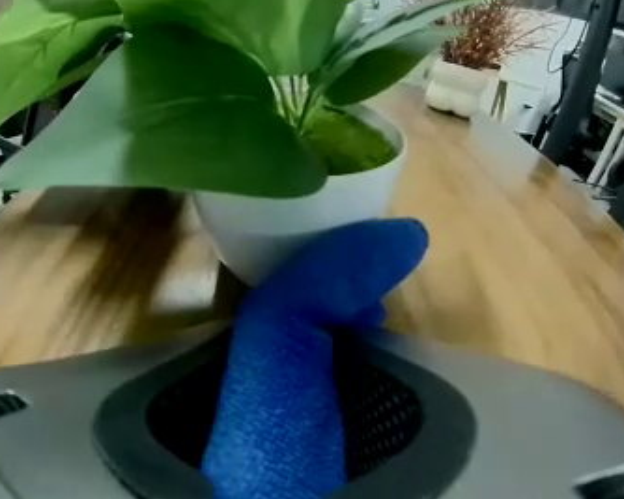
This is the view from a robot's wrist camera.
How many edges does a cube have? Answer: Twelve edges.
Where along the depth axis is pixel (226, 376), counting from the camera? Give it in mm. Use a full sentence. Answer: Pixel (226, 376) appears at a camera distance of 85 mm.
does the blue cloth seen at (324, 285) exceed 140 mm in distance from the camera Answer: No
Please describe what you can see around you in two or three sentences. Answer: A plant with broad green leaves stands in a white pot on a wooden surface, right in front of me. A bright blue, fabric-like piece rises over the dark opening in the grey part at the bottom of my view. In the background there is a cream-coloured planter with reddish-brown dried stems, along with some dark equipment and cables.
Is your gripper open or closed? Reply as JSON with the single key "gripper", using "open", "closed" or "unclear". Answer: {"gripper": "unclear"}
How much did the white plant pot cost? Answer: I can't tell from the photo.
